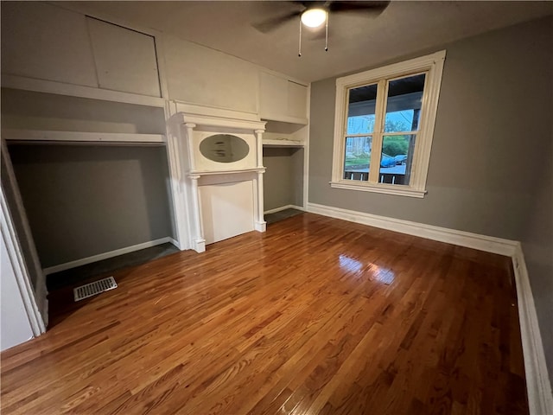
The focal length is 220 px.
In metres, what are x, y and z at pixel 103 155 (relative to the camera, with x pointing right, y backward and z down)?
(-1.98, -2.53, -0.60)

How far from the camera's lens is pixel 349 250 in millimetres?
2867

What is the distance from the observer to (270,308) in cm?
183

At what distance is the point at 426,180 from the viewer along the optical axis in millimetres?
3113

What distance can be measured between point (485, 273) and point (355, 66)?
125 inches

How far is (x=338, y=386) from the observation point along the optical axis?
122cm

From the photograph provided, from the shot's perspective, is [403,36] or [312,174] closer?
[403,36]

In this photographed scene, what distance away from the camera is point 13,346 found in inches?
58.5

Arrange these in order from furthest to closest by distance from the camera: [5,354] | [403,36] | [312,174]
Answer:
1. [312,174]
2. [403,36]
3. [5,354]

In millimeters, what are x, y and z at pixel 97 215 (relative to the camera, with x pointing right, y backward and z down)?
(-2081, -2574, 95)

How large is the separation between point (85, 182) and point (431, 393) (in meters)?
3.45

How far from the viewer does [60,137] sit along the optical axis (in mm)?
2010

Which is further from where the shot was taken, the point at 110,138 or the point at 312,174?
the point at 312,174

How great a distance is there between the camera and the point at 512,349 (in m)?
1.42

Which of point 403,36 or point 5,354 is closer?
point 5,354

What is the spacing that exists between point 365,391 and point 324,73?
4051 mm

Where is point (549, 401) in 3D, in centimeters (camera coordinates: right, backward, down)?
(123, -100, 87)

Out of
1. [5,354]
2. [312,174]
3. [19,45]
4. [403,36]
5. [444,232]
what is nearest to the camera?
[5,354]

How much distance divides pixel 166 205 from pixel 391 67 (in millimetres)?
3717

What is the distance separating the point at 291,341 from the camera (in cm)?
151

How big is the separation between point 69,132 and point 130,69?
87 cm

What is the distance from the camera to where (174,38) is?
249 cm

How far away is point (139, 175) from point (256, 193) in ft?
5.17
